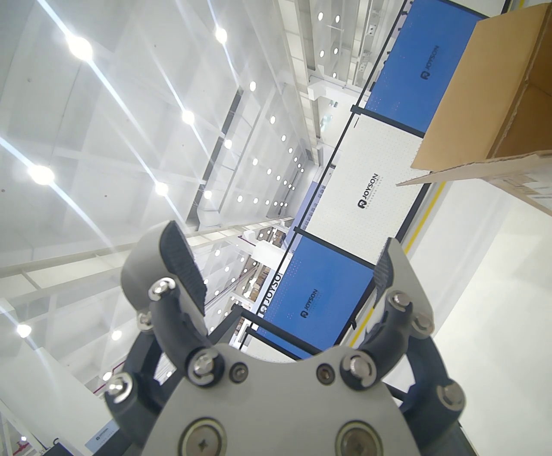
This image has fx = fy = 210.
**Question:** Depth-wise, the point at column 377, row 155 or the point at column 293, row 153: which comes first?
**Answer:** The nearer one is the point at column 377, row 155.

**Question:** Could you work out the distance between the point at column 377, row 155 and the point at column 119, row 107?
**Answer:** Straight line: 727 centimeters.

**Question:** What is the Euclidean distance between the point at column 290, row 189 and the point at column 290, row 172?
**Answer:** Around 113 centimeters.

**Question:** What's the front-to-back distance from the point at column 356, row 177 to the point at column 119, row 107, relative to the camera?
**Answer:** It's 345 centimeters deeper.

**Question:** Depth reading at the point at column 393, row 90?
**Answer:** Roughly 207 centimeters from the viewpoint.

